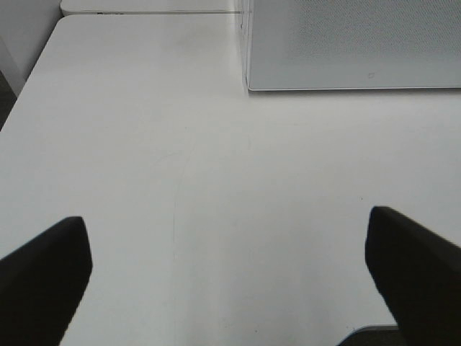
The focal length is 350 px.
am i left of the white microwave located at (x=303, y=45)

yes

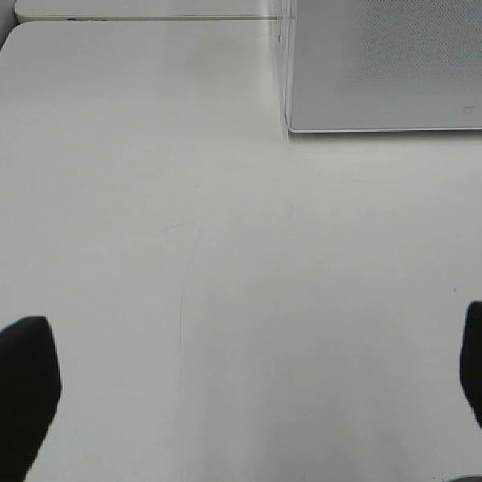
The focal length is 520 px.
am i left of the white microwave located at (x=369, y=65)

yes

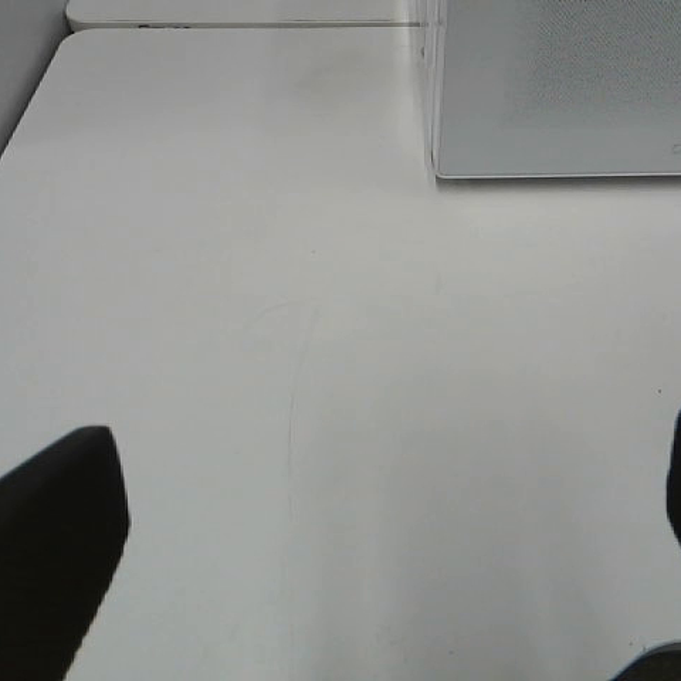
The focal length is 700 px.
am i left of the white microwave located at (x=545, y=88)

yes

